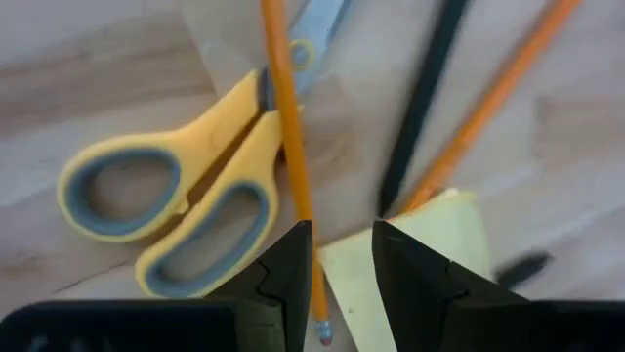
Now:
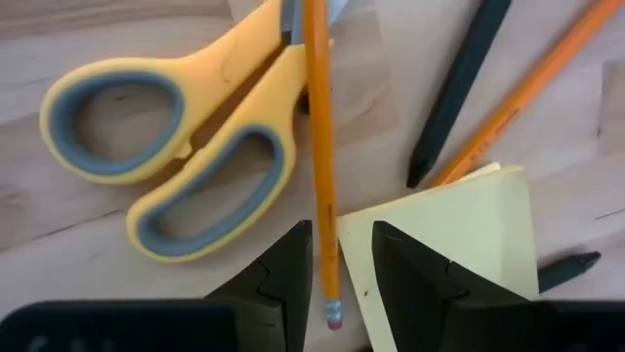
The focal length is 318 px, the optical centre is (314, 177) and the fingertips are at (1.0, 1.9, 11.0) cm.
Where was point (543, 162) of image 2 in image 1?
[490, 185]
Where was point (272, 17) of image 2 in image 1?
[250, 90]
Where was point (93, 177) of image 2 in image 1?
[105, 237]
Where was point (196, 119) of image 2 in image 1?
[191, 180]
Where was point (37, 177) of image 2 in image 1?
[53, 242]
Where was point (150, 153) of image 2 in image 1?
[154, 212]
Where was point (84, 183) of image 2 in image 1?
[96, 243]
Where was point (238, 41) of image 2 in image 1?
[223, 112]
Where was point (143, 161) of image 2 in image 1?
[148, 220]
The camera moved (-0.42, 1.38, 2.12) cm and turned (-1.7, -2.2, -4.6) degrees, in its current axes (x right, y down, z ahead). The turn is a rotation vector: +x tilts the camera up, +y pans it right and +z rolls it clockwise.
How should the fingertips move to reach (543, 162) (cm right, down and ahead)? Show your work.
Same point in image 1: (490, 185)
Lens distortion: small
With the camera's turn undone = (490, 185) rotated by (1.7, 2.2, 4.6) degrees = (505, 191)
Shift in x = 505 - 543 = -38 px
Pixels from centre = 505 - 314 = 191 px
Depth = (focal length * move right - pixels from centre * move ahead) / shift = (318 * (-0.42) - 191 * 2.12) / (-38) = (-133.56 - 404.92) / (-38) = -538.48 / (-38) = 14.2 cm
Right of the camera ~ 10.4 cm
Down from the camera ~ -0.7 cm
Offset = (right, down, depth) - fingertips = (10.4, -0.7, 14.2) - (1.0, 1.9, 11.0) = (9.4, -2.6, 3.2) cm
Between the fingers? no
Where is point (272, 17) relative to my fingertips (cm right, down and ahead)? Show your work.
Same point in image 1: (250, 90)
Lens distortion: small
With the camera's turn undone = (250, 90) rotated by (1.7, 2.2, 4.6) degrees = (270, 76)
Shift in y = 76 - 17 = 59 px
Pixels from centre = 76 - 177 = -101 px
Depth = (focal length * move down - pixels from centre * move ahead) / shift = (318 * 1.38 - (-101) * 2.12) / 59 = (438.84 - (-214.12)) / 59 = 652.96 / 59 = 11.1 cm
Right of the camera = (x - centre x) * depth / focal length = (272 - 314) * 11.1 / 318 = -1.5 cm
Down from the camera = (y - centre y) * depth / focal length = (17 - 177) * 11.1 / 318 = -5.6 cm
Offset = (right, down, depth) - fingertips = (-1.5, -5.6, 11.1) - (1.0, 1.9, 11.0) = (-2.5, -7.5, 0.1) cm
Between the fingers? no
